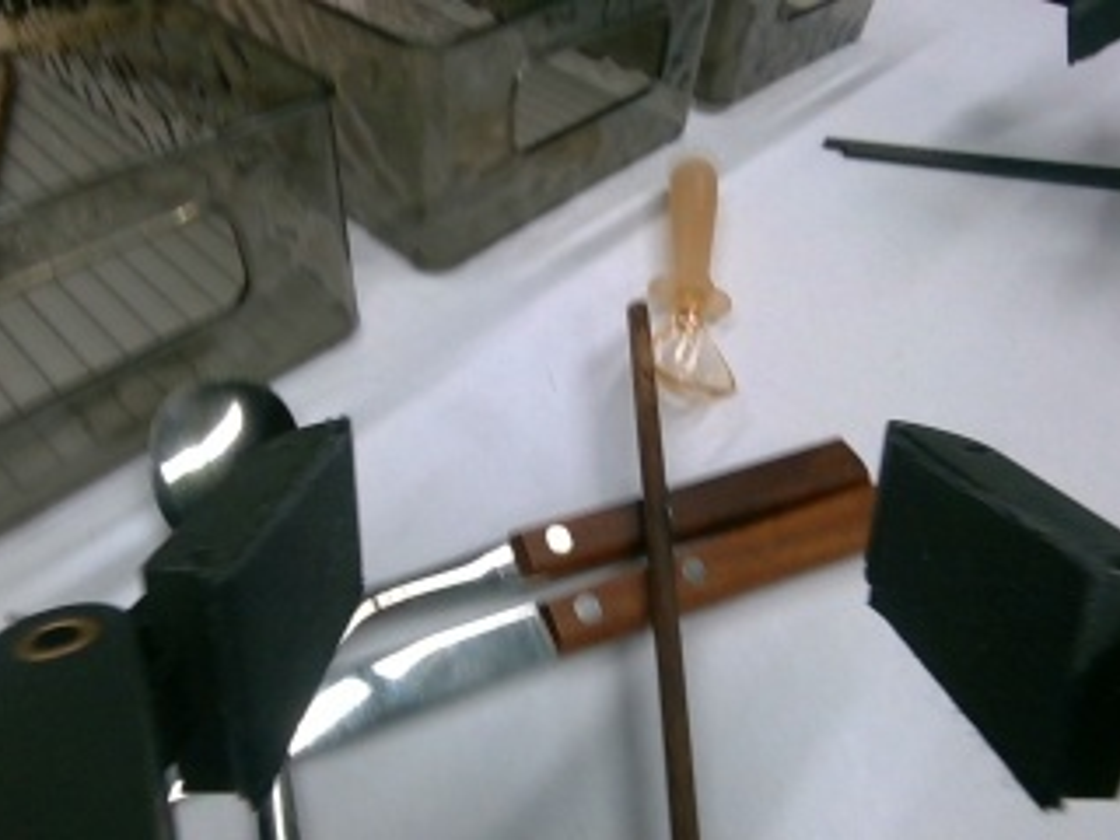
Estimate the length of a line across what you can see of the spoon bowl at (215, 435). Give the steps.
Physical size ≈ 3.3 cm
Edge pixels: (155, 474), (264, 385)
Size in pixels = √((264 - 155)² + (474 - 385)²) = 141 px
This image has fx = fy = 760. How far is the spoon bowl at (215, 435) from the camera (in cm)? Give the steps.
Depth = focal length · physical size / size in pixels = 760 · 3.3 / 141 = 17.8 cm
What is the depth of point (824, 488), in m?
0.199
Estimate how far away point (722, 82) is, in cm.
33.7
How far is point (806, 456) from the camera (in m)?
0.206
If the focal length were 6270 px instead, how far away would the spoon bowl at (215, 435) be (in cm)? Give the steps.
Depth = focal length · physical size / size in pixels = 6270 · 3.3 / 141 = 146.7 cm
